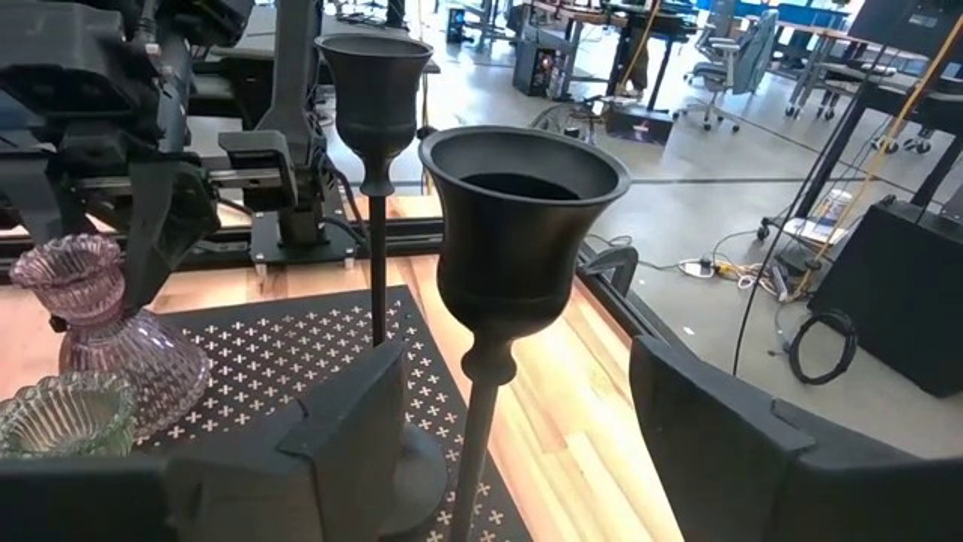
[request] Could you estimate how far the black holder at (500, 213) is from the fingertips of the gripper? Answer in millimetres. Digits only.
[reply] 42
